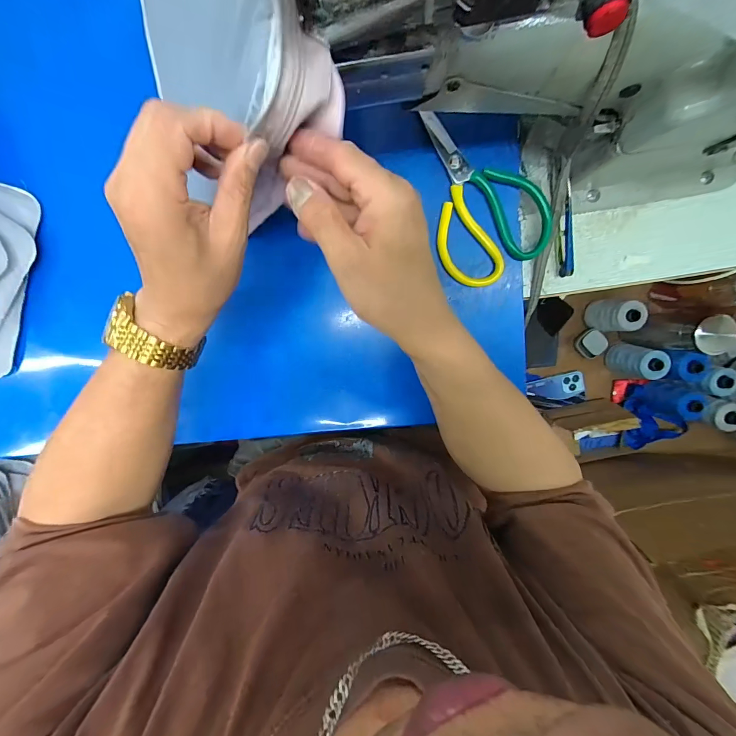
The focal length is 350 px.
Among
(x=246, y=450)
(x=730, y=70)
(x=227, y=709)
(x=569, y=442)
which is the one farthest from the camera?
(x=569, y=442)

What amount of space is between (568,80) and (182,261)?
28.3 cm

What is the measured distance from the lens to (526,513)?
0.927ft

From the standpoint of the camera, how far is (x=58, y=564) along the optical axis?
0.236 metres

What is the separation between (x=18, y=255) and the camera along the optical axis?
39.7 cm

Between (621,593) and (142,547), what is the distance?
331mm

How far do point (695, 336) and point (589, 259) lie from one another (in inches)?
14.36

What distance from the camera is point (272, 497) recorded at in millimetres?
335

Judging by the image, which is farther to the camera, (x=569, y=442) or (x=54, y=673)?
(x=569, y=442)

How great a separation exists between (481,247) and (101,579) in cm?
42.4

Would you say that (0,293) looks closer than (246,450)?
Yes

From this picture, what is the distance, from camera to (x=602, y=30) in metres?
0.152

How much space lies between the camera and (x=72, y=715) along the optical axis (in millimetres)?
165

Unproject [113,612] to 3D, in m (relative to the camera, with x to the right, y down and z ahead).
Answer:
(-0.153, 0.146, 0.211)

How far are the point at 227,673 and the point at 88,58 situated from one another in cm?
64.9

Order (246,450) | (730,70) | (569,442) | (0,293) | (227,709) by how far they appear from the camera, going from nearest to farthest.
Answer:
(227,709) → (730,70) → (0,293) → (246,450) → (569,442)

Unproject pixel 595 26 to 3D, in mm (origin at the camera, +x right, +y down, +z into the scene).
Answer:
(98, -147, 151)

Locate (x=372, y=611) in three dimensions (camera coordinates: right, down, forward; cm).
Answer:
(0.2, 15.0, 21.9)

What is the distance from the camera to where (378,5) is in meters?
0.184

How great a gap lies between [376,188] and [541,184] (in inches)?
10.69

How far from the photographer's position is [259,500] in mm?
333

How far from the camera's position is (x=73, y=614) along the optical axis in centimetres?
21.3

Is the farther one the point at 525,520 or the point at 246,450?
the point at 246,450
